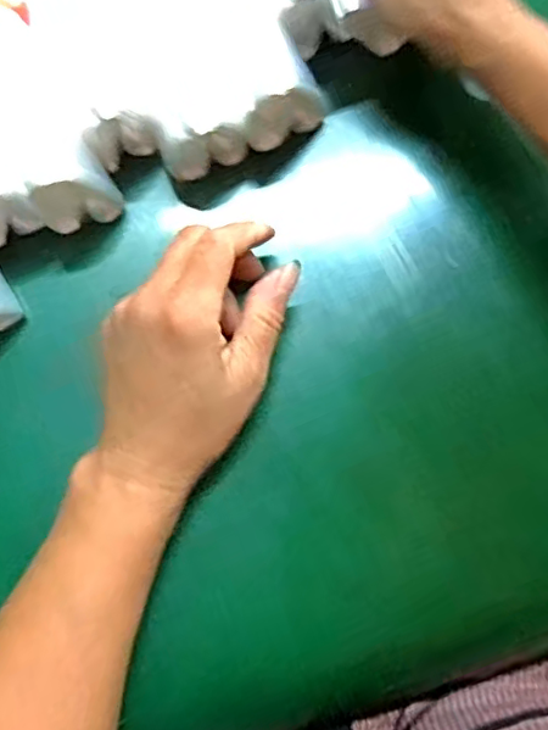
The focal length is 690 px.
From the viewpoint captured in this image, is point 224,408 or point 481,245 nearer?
point 224,408

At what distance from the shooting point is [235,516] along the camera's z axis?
346 mm

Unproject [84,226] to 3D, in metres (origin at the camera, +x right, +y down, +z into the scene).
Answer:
(-0.099, -0.074, 0.353)

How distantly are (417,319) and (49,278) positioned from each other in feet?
0.63

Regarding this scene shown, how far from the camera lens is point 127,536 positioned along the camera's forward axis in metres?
0.30

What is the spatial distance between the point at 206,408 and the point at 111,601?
8.6cm

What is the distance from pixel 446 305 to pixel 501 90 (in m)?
0.11

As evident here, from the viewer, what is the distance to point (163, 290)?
0.29m

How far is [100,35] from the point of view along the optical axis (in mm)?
319

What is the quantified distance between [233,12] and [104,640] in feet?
0.94

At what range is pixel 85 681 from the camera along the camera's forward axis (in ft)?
0.95

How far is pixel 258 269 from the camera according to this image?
34.3 cm

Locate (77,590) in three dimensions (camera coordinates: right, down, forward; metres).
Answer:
(-0.079, 0.088, 0.293)

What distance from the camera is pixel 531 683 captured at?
0.47 m

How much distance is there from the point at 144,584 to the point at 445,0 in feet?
0.94

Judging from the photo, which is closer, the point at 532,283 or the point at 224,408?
the point at 224,408

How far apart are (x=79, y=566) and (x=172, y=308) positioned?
111 mm

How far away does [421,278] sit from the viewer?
1.167ft

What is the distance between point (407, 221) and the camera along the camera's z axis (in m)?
0.36

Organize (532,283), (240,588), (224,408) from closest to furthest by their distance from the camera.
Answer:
(224,408) → (240,588) → (532,283)

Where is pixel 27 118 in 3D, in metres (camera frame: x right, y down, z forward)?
(-0.116, -0.116, 0.307)

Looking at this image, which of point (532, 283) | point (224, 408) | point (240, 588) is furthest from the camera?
point (532, 283)
